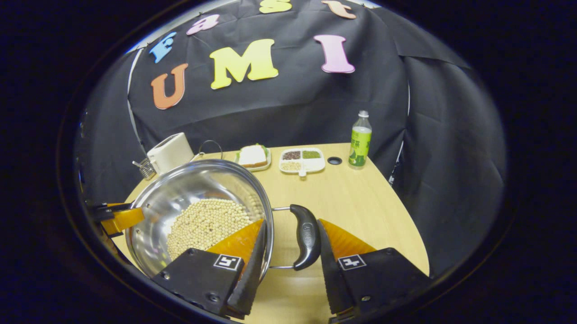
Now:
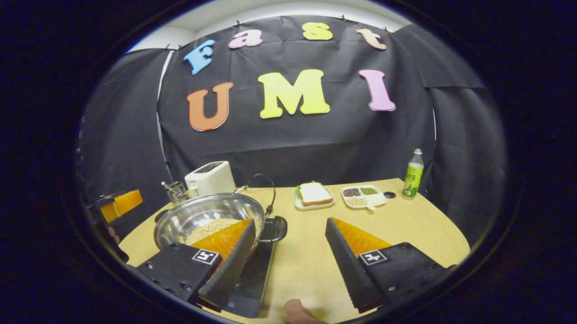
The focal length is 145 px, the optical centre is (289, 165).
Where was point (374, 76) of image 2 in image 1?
[332, 41]
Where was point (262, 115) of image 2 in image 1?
[213, 86]
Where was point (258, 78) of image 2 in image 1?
[210, 54]
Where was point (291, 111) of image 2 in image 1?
[239, 79]
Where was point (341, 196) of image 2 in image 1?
[279, 159]
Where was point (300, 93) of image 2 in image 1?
[248, 62]
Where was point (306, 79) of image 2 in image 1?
[255, 49]
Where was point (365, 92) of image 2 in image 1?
[319, 55]
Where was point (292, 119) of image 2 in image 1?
[240, 86]
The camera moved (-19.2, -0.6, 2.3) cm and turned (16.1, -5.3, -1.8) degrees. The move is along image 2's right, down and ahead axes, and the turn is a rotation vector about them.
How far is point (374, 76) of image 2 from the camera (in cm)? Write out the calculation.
Same point in image 1: (332, 41)
Lens distortion: too large to triangulate
Estimated depth ≈ 56.1 cm
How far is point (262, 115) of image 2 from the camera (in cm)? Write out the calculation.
Same point in image 1: (213, 86)
Lens distortion: too large to triangulate
Estimated depth ≈ 71.1 cm
